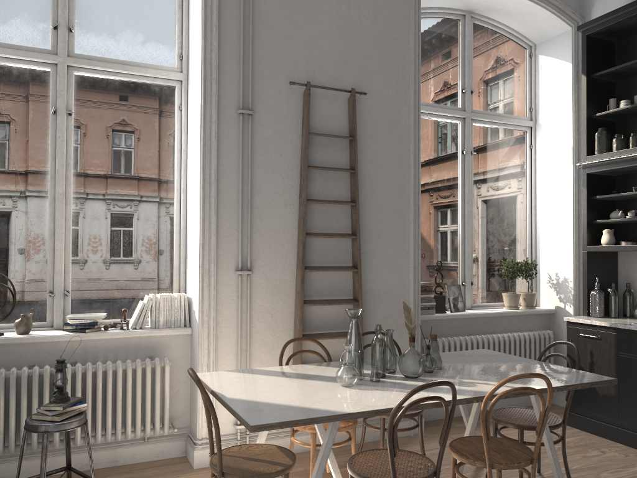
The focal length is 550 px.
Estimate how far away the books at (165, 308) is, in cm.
412.7
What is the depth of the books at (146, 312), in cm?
405.5
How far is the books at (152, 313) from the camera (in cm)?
409.3
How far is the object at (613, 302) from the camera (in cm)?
485.2
